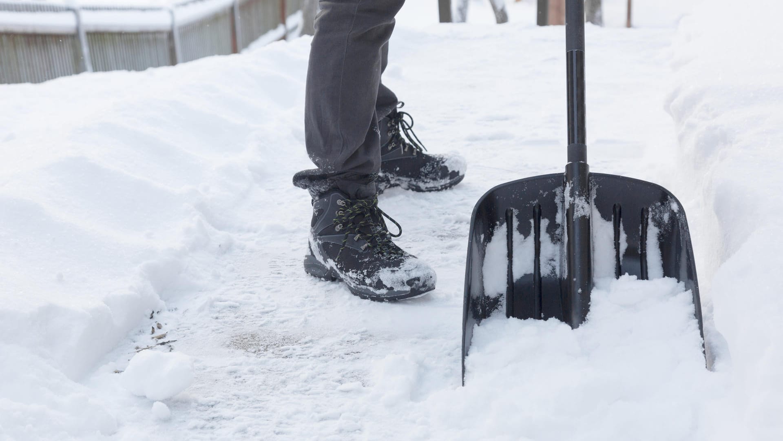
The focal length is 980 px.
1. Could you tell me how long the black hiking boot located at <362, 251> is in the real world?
0.30m
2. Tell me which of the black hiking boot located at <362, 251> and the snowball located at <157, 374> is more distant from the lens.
The black hiking boot
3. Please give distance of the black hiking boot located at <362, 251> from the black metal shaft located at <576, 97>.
0.59m
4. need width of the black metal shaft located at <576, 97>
0.03m
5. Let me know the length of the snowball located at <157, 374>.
0.13m
